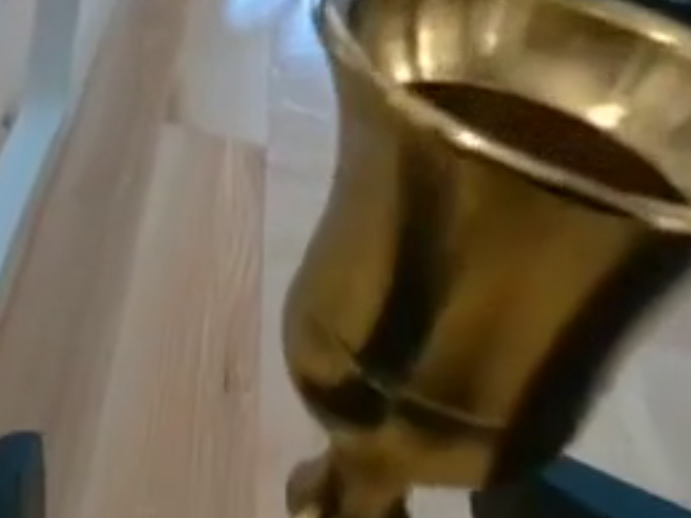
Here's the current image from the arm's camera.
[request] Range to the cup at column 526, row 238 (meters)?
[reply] 0.050 meters.
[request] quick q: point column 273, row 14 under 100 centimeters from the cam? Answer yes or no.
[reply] yes
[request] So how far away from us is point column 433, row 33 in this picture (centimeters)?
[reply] Point column 433, row 33 sits about 6.6 centimeters away.
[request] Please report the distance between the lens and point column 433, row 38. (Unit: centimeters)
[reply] I'd say 6.6 centimeters.
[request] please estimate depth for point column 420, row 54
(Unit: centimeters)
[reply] Approximately 6.5 centimeters.
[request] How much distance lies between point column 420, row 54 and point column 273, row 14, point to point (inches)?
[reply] My estimate is 17.1 inches.
